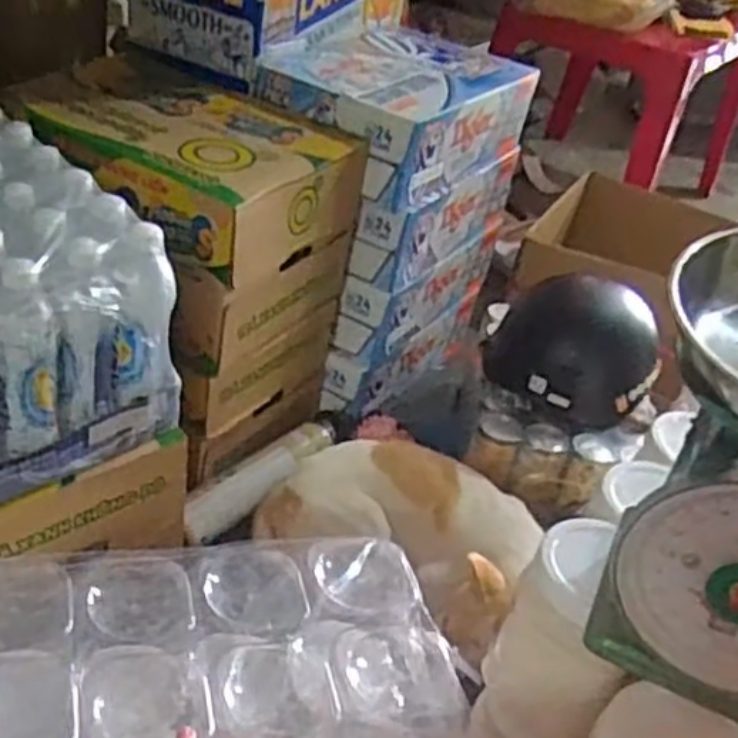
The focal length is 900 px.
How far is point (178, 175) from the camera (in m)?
1.056
